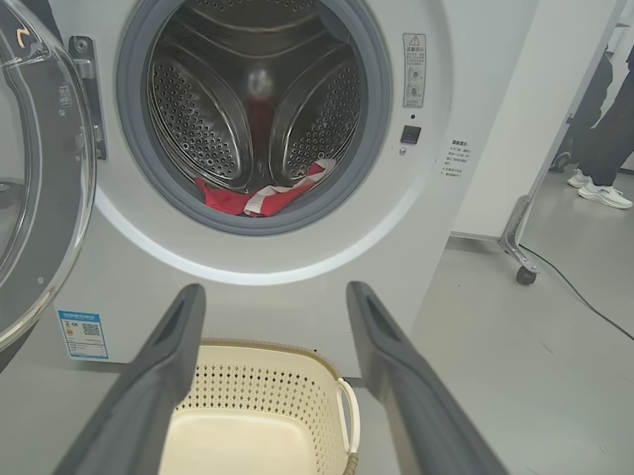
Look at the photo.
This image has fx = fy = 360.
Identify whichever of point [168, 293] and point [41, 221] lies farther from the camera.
Point [168, 293].
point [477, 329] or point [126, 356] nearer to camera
Point [126, 356].
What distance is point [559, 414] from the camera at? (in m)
Approx. 0.685 meters.
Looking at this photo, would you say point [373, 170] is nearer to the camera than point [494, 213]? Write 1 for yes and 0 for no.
1
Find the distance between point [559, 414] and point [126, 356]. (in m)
Approx. 0.748 meters.
